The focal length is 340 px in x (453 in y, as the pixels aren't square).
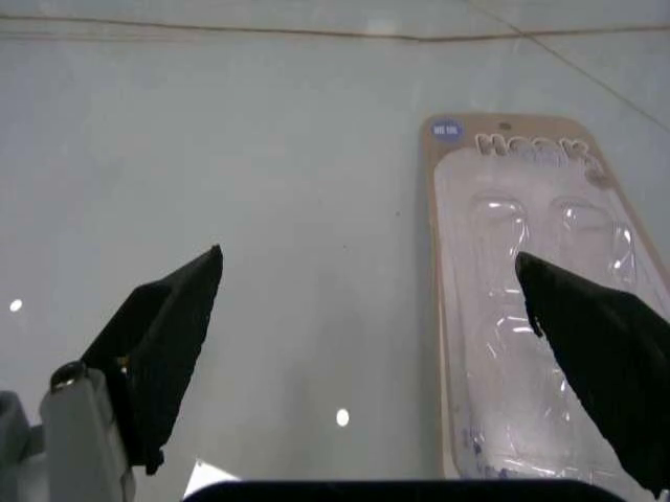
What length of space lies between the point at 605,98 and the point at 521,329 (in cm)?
16.6

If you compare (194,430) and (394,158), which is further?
(394,158)

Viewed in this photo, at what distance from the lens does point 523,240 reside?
17.7 centimetres

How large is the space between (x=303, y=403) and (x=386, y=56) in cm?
21.8

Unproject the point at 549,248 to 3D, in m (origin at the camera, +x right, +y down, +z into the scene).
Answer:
(0.112, -0.002, 0.174)

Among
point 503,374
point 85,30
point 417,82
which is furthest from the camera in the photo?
point 85,30

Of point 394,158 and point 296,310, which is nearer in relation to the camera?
point 296,310

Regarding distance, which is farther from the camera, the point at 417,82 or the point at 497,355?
the point at 417,82

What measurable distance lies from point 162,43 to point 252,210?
0.651ft

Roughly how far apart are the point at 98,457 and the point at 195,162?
192 millimetres

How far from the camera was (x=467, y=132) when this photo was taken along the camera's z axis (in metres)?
0.221

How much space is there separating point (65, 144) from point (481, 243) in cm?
29.0

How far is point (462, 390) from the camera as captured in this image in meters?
0.143

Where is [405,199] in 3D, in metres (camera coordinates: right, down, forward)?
(0.044, -0.024, 0.201)

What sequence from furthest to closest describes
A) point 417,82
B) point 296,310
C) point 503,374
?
point 417,82 > point 296,310 > point 503,374

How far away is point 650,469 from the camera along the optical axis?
69mm

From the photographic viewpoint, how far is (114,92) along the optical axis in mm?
277

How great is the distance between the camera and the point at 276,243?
19.2cm

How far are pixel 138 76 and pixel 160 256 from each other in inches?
6.38

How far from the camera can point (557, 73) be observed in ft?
0.814

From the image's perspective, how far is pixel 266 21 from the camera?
1.042 feet

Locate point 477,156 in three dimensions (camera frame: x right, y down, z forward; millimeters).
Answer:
(90, -45, 209)

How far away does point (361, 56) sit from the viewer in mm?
277
